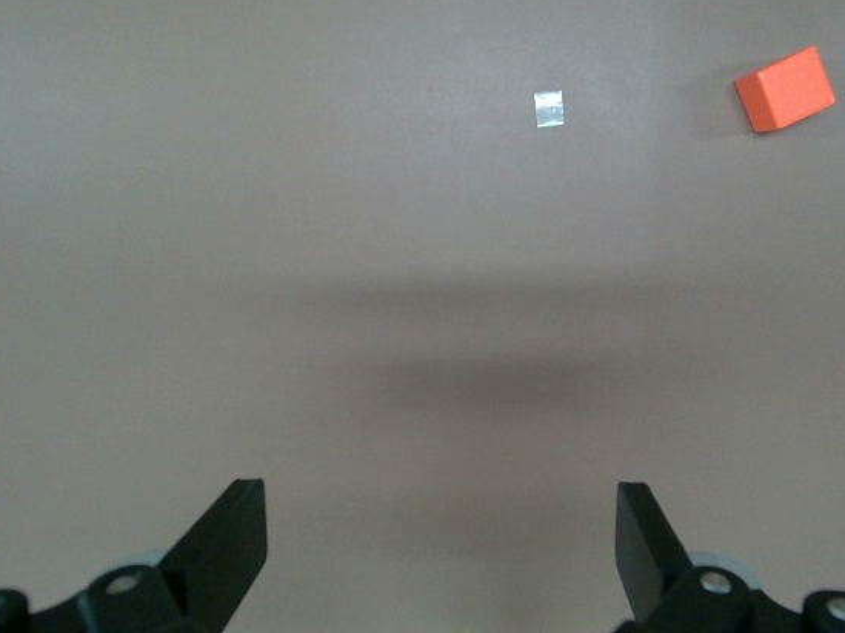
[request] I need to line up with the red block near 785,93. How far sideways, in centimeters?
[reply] Right by 25.3 centimeters
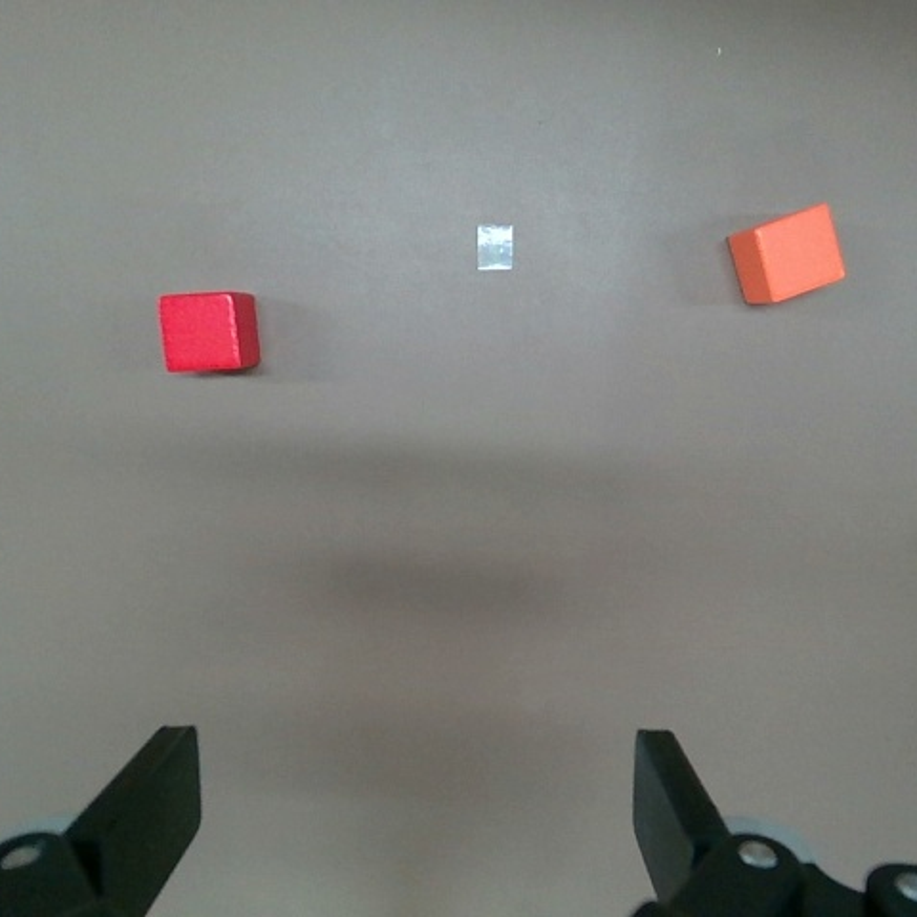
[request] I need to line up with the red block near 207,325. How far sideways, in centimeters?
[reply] Left by 15.6 centimeters
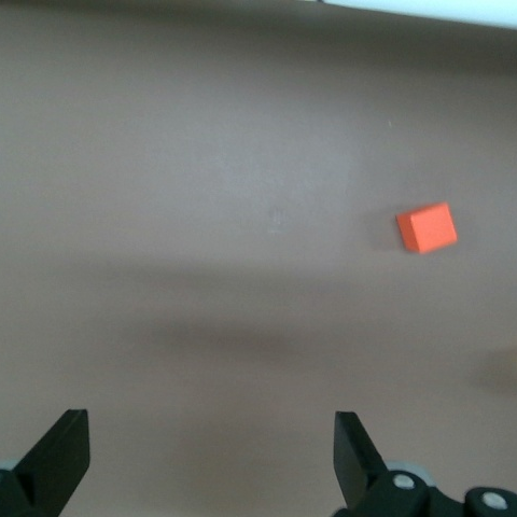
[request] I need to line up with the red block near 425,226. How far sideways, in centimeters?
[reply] Right by 24.2 centimeters
